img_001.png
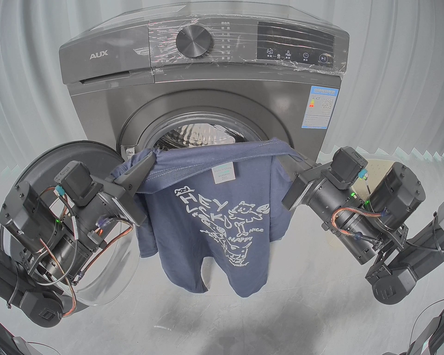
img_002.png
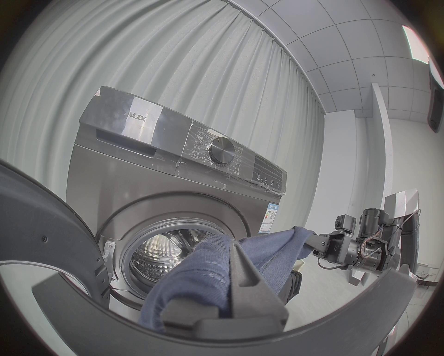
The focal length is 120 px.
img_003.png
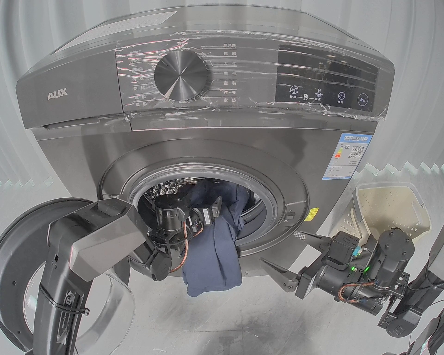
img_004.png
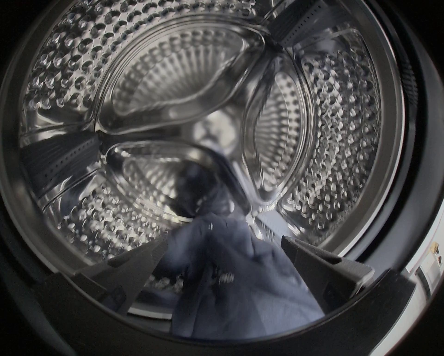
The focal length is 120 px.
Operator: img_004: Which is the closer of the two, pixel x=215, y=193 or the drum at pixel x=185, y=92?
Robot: The drum at pixel x=185, y=92.
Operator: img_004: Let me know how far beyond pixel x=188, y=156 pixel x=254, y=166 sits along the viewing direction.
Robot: Roughly 35mm.
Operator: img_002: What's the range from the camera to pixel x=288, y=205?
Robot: Roughly 1471mm.
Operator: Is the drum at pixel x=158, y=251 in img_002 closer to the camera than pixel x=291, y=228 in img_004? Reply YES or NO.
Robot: NO.
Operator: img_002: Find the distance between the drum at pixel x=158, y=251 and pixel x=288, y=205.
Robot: Roughly 1559mm.
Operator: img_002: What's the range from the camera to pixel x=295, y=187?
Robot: Roughly 1507mm.
